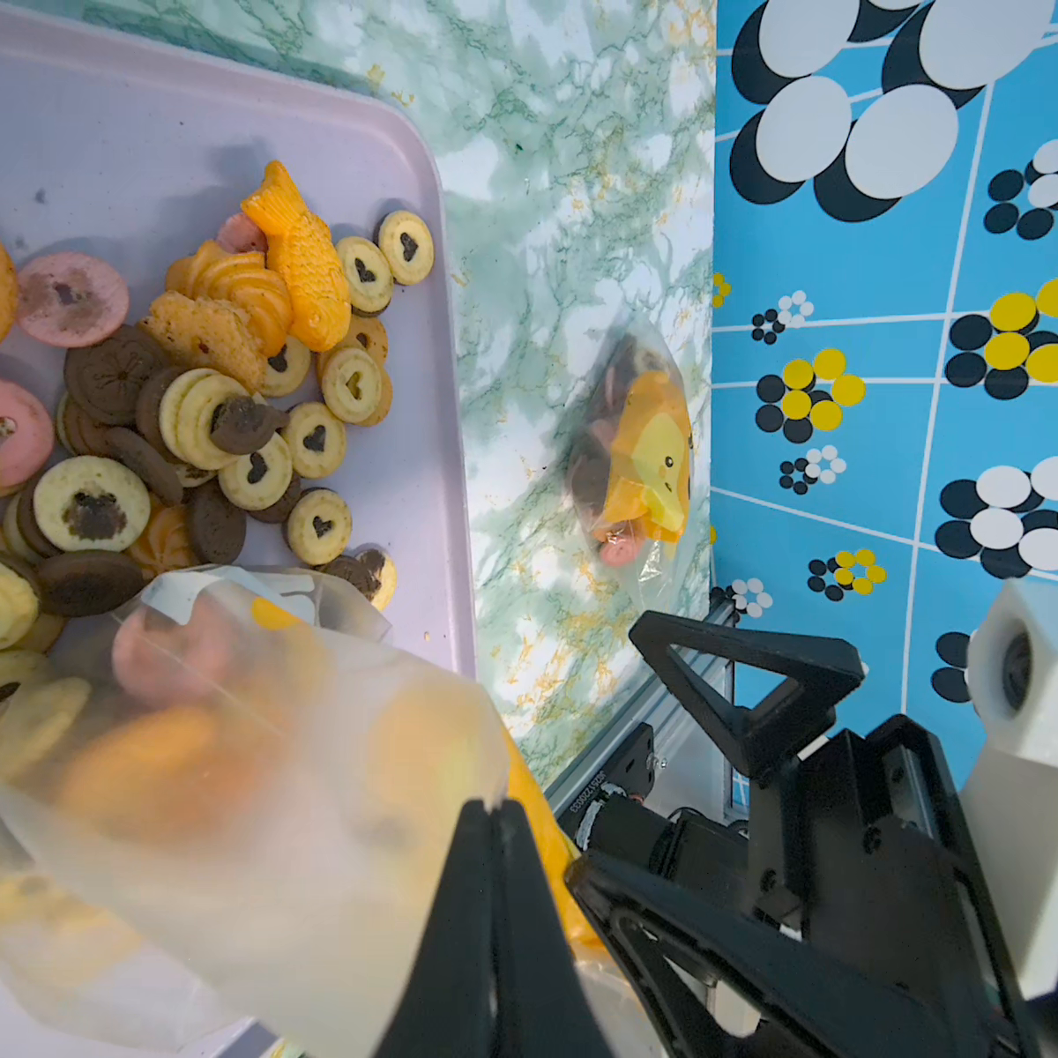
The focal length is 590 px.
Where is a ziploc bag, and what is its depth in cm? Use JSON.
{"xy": [630, 453], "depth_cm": 40.3}
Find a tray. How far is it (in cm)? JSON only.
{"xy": [95, 137], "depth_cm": 19.1}
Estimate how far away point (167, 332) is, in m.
0.198
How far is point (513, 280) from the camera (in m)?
0.354
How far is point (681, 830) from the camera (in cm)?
44.6
